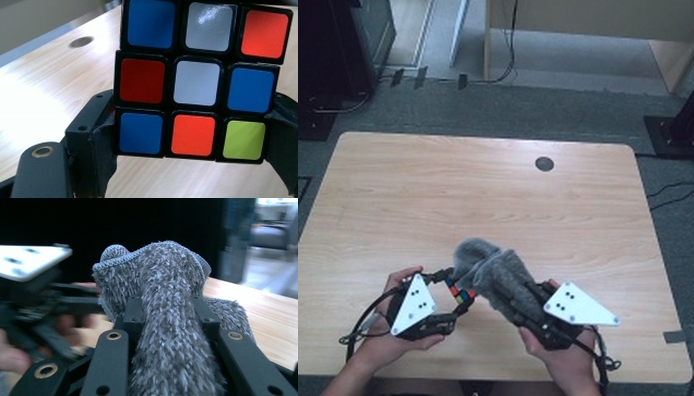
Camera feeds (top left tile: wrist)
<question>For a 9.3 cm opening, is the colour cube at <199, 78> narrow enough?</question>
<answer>Yes</answer>
